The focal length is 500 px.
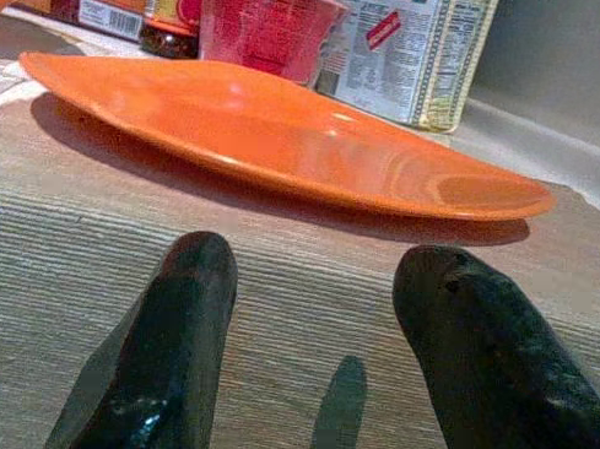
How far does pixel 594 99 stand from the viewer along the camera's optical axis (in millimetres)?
402

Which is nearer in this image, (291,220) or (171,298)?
(171,298)

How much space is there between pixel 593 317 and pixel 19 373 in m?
0.168

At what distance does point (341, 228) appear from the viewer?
154mm

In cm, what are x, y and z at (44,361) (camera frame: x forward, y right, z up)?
(13.6, -7.2, -3.8)

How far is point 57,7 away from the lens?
1.617ft

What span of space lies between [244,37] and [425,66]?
0.538 feet

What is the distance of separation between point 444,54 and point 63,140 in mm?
375

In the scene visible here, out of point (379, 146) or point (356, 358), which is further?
point (379, 146)

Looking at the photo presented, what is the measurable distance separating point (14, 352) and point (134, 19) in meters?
0.447

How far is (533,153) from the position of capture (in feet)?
1.429

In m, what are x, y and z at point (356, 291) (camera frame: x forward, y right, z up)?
(0.132, 0.015, -0.018)

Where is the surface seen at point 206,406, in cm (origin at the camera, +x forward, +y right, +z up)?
(7.5, -1.4, -2.8)

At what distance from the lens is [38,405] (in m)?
0.144

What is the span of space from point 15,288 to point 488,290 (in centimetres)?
11.3

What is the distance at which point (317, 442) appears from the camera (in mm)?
155

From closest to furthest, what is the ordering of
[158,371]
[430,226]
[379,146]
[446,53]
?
[158,371]
[430,226]
[379,146]
[446,53]

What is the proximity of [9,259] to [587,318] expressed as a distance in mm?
160

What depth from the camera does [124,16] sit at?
0.496 metres

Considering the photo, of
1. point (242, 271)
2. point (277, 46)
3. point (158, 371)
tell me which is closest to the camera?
point (158, 371)

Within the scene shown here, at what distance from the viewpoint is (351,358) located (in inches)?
5.51

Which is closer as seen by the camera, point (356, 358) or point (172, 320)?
point (172, 320)

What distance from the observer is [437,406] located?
0.292ft
